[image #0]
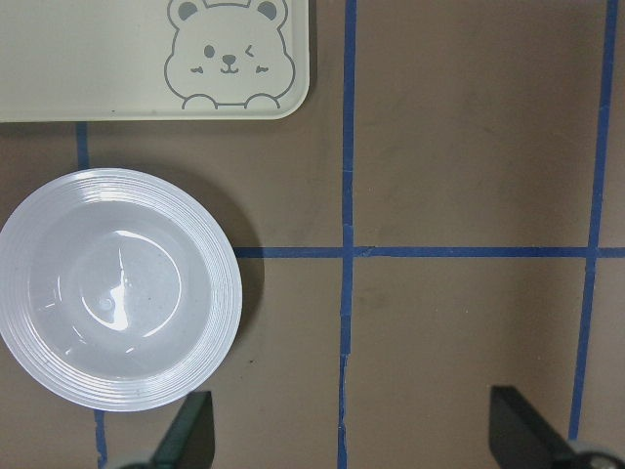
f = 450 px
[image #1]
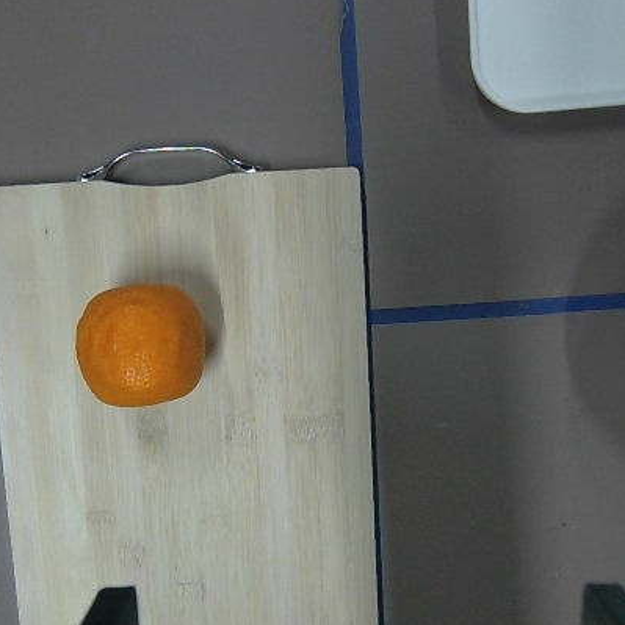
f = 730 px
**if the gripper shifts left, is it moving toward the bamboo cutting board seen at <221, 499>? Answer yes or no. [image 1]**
yes

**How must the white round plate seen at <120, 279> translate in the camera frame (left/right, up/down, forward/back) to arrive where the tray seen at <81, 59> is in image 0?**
23 mm left, 197 mm up and 28 mm back

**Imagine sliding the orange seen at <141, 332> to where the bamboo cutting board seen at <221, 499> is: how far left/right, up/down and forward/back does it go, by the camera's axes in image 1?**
35 mm right, 106 mm down and 76 mm forward

